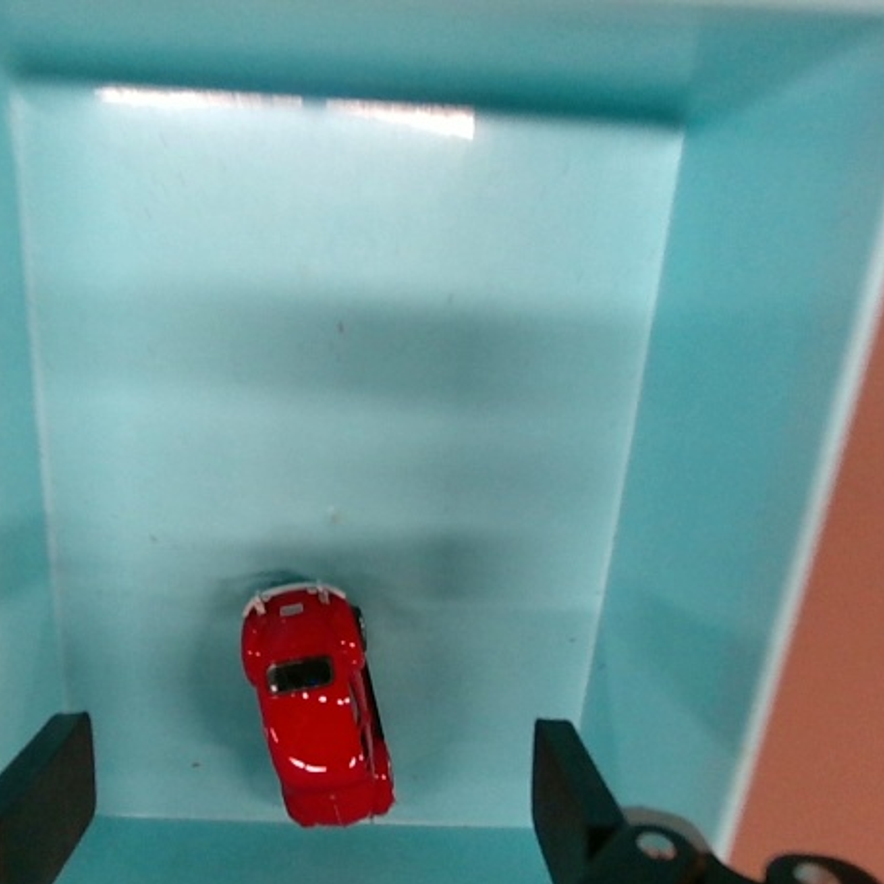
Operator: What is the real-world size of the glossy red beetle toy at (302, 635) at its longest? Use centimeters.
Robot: 9.0 centimeters.
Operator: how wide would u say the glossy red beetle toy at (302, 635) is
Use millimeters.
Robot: 40 millimeters.
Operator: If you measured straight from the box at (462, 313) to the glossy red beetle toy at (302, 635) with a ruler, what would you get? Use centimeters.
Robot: 12.6 centimeters.
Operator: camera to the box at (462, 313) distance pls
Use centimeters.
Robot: 26.2 centimeters.
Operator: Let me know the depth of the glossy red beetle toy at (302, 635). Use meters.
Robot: 0.262 meters.
